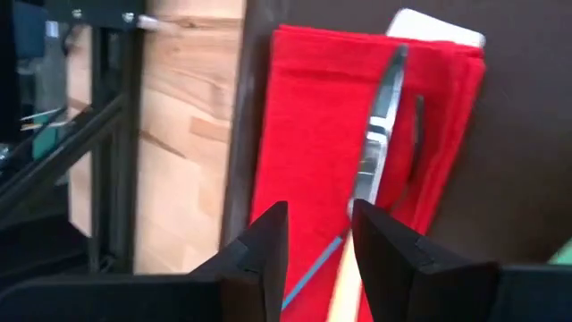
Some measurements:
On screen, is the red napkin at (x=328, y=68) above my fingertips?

Yes

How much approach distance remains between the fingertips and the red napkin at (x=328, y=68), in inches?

3.4 in

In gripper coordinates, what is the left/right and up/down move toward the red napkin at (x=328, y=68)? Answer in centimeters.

Right by 1.2 cm / up by 4.7 cm

